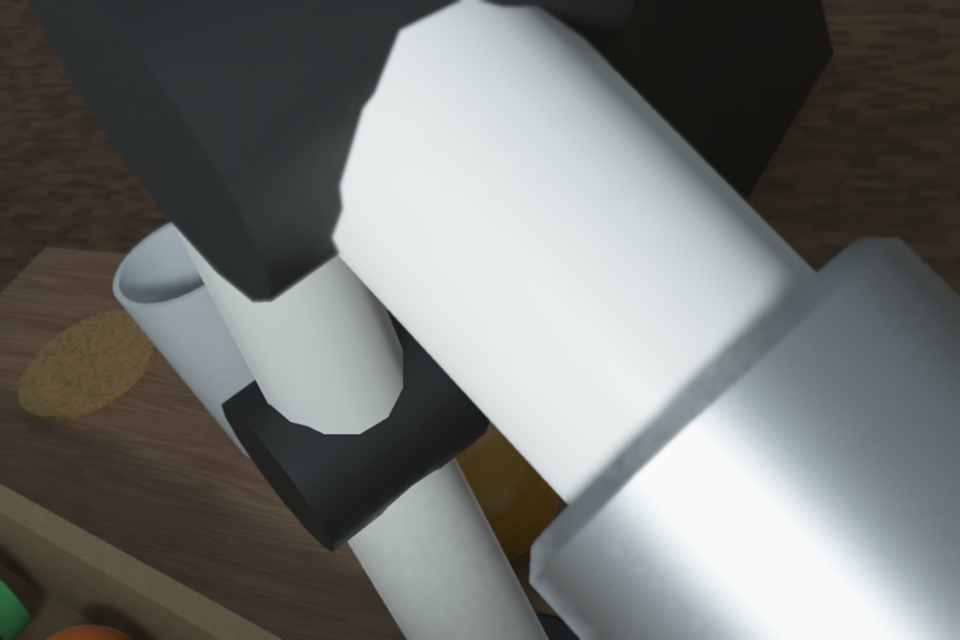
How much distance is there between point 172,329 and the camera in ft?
2.220

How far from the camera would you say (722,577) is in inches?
6.29

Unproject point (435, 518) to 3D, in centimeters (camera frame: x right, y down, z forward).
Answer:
(-1.3, 6.0, 46.2)

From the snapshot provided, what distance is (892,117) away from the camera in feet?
7.812

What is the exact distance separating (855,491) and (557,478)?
0.129 ft

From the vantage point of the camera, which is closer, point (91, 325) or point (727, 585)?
point (727, 585)

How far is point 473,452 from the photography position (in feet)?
1.963

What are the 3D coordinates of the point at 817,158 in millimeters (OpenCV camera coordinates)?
(523, -250, 2369)

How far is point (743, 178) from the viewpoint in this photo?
2.331 meters

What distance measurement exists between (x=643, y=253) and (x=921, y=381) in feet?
0.110

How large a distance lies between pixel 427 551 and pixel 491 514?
130 millimetres

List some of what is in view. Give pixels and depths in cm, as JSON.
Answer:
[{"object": "coaster", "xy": [86, 367], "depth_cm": 85.1}]

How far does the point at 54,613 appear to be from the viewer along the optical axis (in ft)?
2.311

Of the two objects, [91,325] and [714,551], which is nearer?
[714,551]

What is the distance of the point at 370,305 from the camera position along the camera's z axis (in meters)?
0.410

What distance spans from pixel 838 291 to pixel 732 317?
0.043ft

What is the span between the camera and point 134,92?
0.600ft

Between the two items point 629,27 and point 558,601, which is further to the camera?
point 629,27
